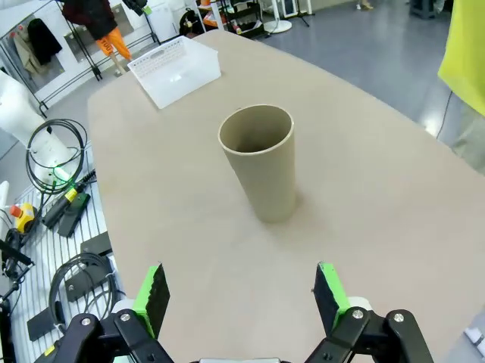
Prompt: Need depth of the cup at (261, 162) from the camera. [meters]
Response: 0.30 m

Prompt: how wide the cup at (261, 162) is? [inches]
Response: 3 in

